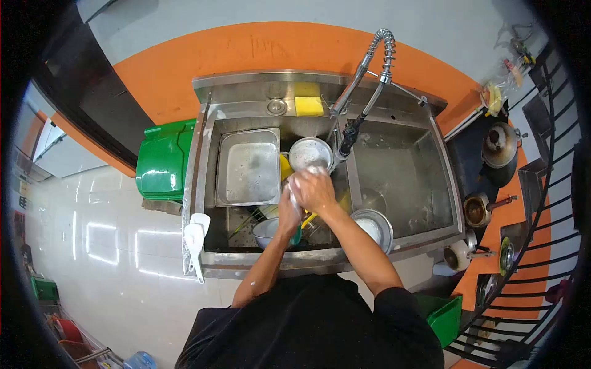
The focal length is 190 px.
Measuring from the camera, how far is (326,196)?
441 millimetres

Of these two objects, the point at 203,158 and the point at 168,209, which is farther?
the point at 168,209

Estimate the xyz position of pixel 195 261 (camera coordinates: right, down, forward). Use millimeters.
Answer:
(-323, 235, 491)

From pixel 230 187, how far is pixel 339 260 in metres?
0.53

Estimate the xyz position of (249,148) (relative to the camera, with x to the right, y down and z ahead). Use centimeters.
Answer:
(-22.8, -17.5, 83.6)

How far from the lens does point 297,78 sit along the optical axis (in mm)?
658

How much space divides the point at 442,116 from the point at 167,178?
4.809 ft

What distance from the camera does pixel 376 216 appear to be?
1.904ft

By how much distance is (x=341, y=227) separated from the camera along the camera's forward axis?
16.41 inches

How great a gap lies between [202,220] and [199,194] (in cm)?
9.7

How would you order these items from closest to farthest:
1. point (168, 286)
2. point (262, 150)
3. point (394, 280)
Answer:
point (394, 280), point (262, 150), point (168, 286)

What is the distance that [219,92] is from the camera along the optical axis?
672 millimetres

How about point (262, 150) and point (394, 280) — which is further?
point (262, 150)

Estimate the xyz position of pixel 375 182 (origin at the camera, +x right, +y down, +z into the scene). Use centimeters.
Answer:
(38.4, -2.0, 90.0)

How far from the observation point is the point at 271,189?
81.2 cm

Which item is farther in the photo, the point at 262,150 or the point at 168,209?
the point at 168,209

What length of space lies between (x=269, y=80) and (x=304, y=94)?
15.5 cm

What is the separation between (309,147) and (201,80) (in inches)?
22.06

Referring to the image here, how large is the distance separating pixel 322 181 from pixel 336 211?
78 mm

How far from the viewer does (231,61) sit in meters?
0.54

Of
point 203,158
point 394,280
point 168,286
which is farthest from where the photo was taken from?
point 168,286

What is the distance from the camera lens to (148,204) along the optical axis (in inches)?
50.29

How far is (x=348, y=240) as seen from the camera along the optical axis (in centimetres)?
41.0
